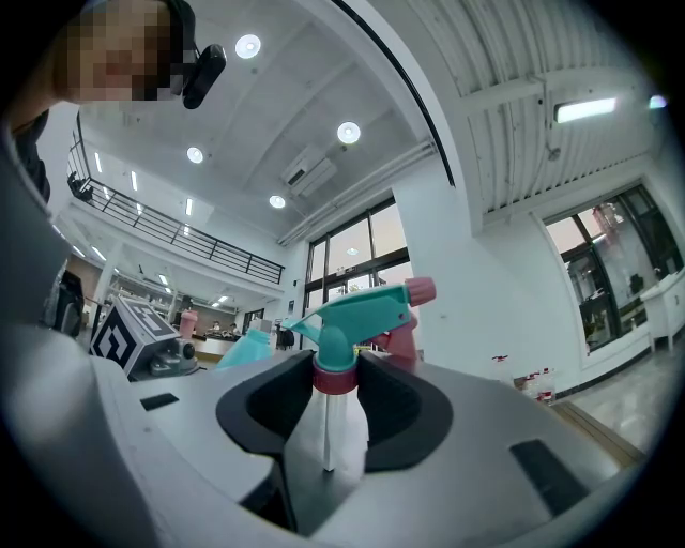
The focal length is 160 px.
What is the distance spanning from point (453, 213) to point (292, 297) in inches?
178.15

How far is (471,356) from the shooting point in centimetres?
162.3

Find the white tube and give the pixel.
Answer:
[326, 429]

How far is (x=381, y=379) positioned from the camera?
7.8 cm

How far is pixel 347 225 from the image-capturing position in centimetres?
456.4

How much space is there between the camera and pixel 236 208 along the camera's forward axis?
158.75 inches

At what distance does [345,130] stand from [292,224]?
308.6 centimetres

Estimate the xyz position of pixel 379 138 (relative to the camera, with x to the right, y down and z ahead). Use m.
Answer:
(0.910, -3.004, 2.985)

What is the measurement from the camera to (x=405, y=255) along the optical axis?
9.892ft

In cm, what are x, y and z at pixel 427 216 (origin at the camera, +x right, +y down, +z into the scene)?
(165.4, -103.1, 272.0)

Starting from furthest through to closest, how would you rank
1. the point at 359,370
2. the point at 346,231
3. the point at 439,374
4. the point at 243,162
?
the point at 346,231 → the point at 243,162 → the point at 359,370 → the point at 439,374

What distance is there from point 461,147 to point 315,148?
2.907 metres

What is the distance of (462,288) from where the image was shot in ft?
6.574

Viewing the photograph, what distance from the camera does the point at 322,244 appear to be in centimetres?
517.1

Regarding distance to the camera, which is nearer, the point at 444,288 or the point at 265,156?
the point at 444,288

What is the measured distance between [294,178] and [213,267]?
119.20 inches

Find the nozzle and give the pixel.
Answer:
(420, 290)

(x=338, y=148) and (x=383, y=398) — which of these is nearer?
(x=383, y=398)

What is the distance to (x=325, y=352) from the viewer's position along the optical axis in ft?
0.321
